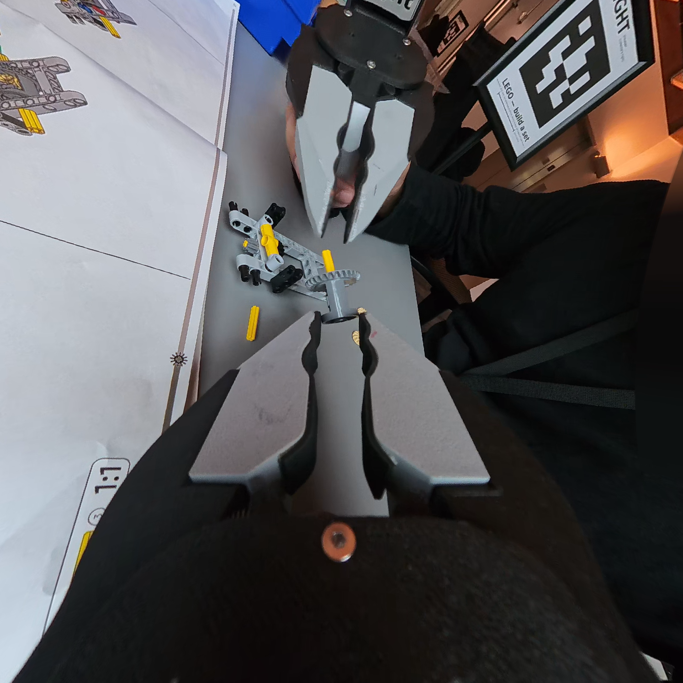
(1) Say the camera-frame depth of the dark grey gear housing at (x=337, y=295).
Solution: 14.1 centimeters
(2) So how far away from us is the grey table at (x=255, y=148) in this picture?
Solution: 24.8 centimeters
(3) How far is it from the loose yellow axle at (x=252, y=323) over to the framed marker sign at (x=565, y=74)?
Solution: 93.8 centimeters
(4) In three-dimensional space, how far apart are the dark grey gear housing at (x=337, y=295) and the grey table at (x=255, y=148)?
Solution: 19.4 centimeters
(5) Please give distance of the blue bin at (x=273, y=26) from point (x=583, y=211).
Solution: 41.7 centimeters
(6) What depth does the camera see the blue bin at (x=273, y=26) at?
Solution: 32.8 centimeters
